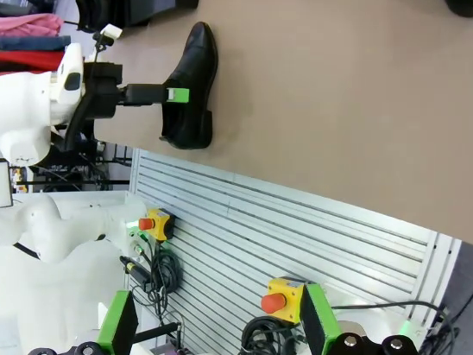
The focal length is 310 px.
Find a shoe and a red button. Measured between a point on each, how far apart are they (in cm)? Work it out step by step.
Shoe: pixel (187, 129), depth: about 58.0 cm
Red button: pixel (274, 302), depth: about 58.7 cm
Offset across the image: about 37.1 cm
Depth offset = 58.7 - 58.0 = 0.7 cm
Straight-line distance = sqrt(offset across the image^2 + depth offset^2) = sqrt(37.1^2 + 0.7^2) = 37.1 cm
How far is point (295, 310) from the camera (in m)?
0.59
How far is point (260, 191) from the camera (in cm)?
71.7
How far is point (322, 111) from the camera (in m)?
0.45
